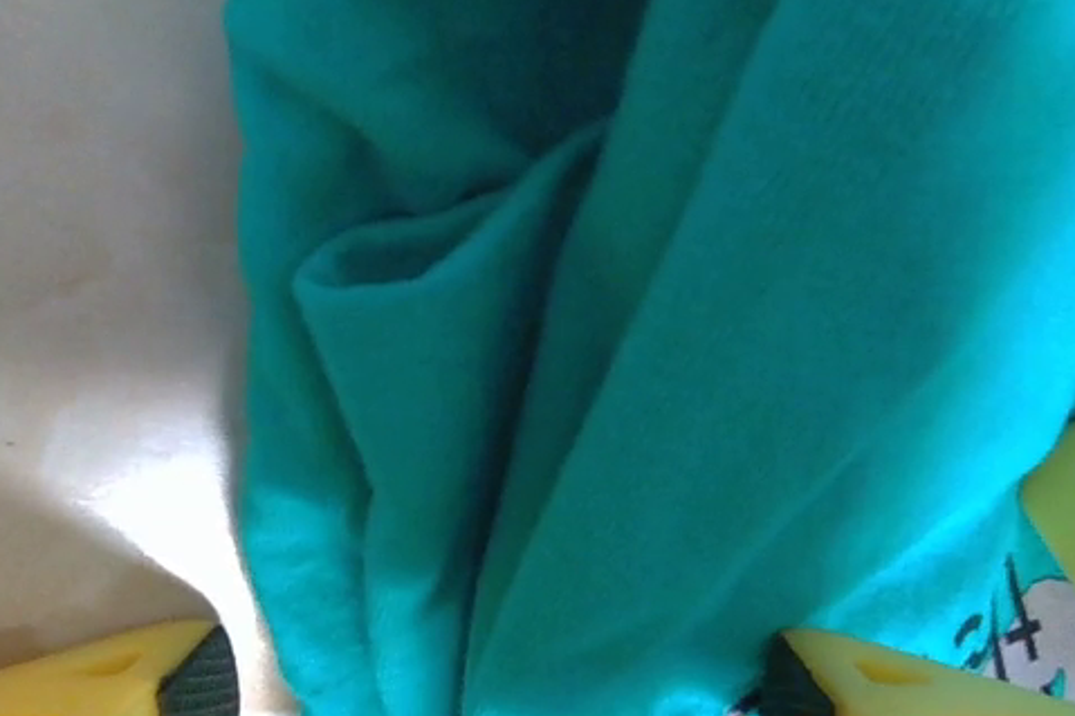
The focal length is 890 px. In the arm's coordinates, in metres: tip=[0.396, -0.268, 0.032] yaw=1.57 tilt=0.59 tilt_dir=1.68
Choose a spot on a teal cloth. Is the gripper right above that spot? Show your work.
Teal cloth: at (690, 21)
Spot straight below the gripper: (500, 666)
Gap right in the image ≈ 0.011 m
Gap up in the image ≈ 0.064 m
Image right, in the arm's axes = (cos(yaw), sin(yaw)) = (cos(1.57), sin(1.57)) = (0.001, 1.000)
Image up, in the arm's axes = (-sin(yaw), cos(yaw)) = (-1.000, 0.001)
Move = gap right × image right + gap up × image up = 0.011 × (0.001, 1.000) + 0.064 × (-1.000, 0.001) = (-0.064, 0.011) m
New position = tip + move = (0.396, -0.268) + (-0.064, 0.011) = (0.332, -0.257) m
Length of the move = √((-0.064)² + 0.011²) = 0.065 m
Lined up (within 0.02 m)? 0.065 ≥ 0.02, so no
